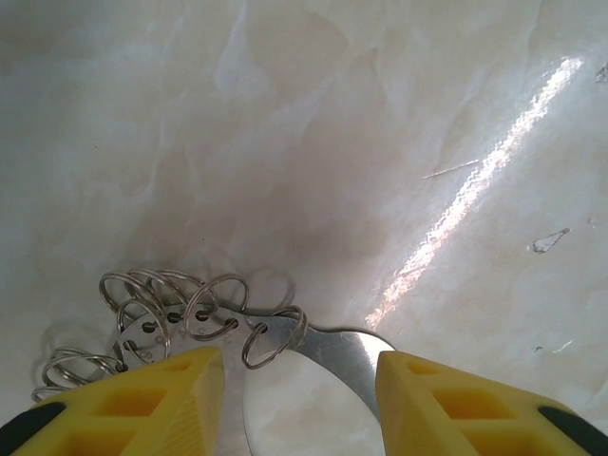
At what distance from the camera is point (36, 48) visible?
3.73 inches

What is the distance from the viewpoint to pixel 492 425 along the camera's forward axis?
2.35 inches

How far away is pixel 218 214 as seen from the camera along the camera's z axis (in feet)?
0.364

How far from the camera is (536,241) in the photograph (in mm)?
117

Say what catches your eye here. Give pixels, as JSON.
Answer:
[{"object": "keyring", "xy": [342, 353]}]

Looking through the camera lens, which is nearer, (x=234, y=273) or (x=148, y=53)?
(x=148, y=53)

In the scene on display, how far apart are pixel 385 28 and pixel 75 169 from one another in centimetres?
9.3

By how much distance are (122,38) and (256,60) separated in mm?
35

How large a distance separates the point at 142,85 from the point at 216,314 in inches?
2.80

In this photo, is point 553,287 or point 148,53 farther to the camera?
point 553,287

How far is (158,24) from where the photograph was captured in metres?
0.094

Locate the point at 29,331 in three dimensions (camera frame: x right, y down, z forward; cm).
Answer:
(-8.9, 3.3, 12.3)

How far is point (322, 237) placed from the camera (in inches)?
4.51

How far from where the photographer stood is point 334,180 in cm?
10.9

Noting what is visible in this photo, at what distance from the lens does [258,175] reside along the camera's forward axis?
4.23 inches

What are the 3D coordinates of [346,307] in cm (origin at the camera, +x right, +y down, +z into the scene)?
(1.6, 2.5, 12.3)

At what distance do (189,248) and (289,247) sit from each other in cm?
3.1
